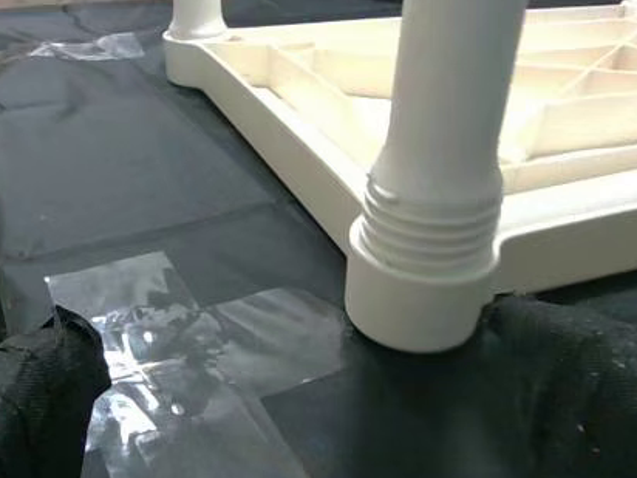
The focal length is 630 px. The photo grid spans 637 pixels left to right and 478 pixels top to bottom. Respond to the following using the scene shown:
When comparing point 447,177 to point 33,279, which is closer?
point 447,177

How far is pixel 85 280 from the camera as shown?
0.269 m

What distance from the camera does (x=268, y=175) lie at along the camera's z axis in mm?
366

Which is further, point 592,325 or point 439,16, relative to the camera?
point 439,16

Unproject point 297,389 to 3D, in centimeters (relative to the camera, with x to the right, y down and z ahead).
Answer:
(-0.8, 5.2, 22.0)

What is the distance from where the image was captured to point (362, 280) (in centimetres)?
23.4

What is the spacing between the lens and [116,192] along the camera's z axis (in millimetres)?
342

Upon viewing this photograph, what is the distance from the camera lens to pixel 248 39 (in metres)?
0.480

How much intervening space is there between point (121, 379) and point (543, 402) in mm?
165

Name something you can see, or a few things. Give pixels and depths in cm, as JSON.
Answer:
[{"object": "threaded collar", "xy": [427, 225], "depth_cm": 20.8}]

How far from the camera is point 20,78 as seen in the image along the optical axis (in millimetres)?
494

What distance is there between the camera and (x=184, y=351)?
0.232m

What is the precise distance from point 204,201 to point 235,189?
0.022 metres

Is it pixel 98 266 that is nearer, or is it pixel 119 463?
pixel 119 463

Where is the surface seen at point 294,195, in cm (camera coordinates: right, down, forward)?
(-1.4, -2.4, 34.7)

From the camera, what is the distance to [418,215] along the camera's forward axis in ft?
0.682

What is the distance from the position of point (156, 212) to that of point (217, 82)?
6.05 inches
